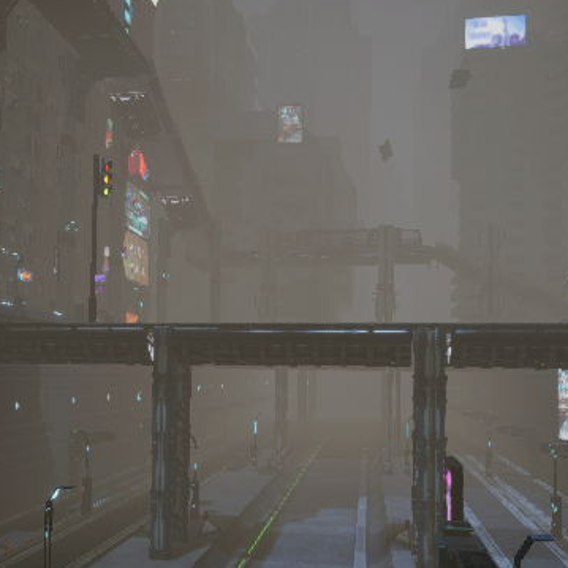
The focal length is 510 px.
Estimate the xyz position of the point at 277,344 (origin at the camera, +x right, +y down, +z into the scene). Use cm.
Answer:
(-27, 322, 2564)

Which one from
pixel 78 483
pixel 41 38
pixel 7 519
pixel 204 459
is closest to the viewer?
pixel 7 519

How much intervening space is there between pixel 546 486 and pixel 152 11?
85.8 metres

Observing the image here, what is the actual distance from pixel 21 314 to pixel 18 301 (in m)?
5.55

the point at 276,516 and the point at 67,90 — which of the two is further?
the point at 67,90

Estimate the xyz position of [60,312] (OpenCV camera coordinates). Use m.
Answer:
(-18.44, 2.73, 43.20)

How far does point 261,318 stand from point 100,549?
155 feet

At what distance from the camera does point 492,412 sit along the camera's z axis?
62.0 m

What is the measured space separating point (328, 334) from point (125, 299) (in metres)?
53.3

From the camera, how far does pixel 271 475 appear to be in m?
45.6

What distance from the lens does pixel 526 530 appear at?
1142 inches

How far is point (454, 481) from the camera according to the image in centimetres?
1920

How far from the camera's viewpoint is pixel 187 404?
28.3 metres

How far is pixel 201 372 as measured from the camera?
70776 mm

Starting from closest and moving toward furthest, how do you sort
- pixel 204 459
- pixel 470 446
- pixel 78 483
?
pixel 78 483 < pixel 204 459 < pixel 470 446

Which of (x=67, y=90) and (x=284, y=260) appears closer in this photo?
(x=67, y=90)

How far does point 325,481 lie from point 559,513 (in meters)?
24.3

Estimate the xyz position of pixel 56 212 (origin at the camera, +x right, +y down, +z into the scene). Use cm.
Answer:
(-2503, -728, 5926)

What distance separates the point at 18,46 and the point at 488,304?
202 ft

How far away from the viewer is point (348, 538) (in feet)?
101

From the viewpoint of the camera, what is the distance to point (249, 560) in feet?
88.2

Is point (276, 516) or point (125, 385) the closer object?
point (276, 516)

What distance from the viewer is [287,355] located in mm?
24815
